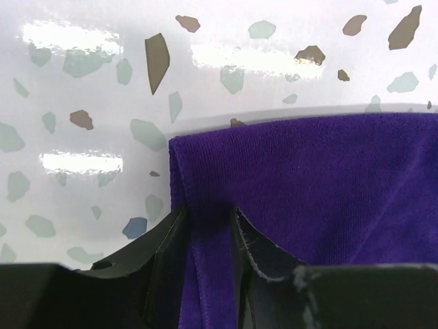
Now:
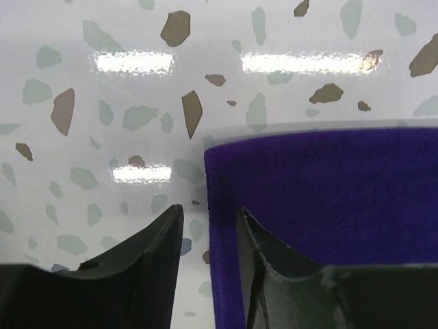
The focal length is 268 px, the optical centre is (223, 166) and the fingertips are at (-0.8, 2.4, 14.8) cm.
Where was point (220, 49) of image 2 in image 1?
out of view
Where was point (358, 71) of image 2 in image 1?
[342, 36]
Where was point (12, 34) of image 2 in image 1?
out of view
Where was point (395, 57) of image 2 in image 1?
[377, 26]
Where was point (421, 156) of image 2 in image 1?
[395, 142]
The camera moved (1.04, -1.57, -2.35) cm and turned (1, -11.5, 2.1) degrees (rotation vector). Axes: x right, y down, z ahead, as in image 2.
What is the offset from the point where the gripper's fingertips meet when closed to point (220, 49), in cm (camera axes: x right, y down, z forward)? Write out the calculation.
Same point in image 1: out of view, so can't triangulate
Estimated depth ≈ 14.5 cm
Right of the camera = (x − centre x) × depth / focal length = (220 − 223) × 14.5 / 268 = -0.2 cm
Down from the camera = (y − centre y) × depth / focal length = (49 − 166) × 14.5 / 268 = -6.3 cm
From the fingertips = (right, down, depth) − fingertips = (-0.2, -6.3, 14.5) − (-0.8, 2.4, 14.8) = (0.6, -8.7, -0.3) cm
Would the fingertips close on that exact spot? no
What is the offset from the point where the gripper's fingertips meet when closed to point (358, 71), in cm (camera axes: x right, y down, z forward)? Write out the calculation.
Same point in image 1: (342, 36)
Lens distortion: small
Without the rotation = (342, 36) rotated by (-1, 11.5, -2.1) degrees = (407, 21)
Parallax in y = 21 − 71 = -50 px
Pixels from centre = 21 − 166 = -145 px
Depth = (focal length × move down − pixels from centre × move ahead) / parallax = (268 × (-1.57) − (-145) × (-2.35)) / (-50) = (-420.76 − 340.75) / (-50) = -761.51 / (-50) = 15.2 cm
Right of the camera ≈ 7.8 cm
Down from the camera ≈ -5.5 cm
From the fingertips = (right, down, depth) − fingertips = (7.8, -5.5, 15.2) − (-0.8, 2.4, 14.8) = (8.6, -7.9, 0.4) cm
Would the fingertips close on that exact spot? no
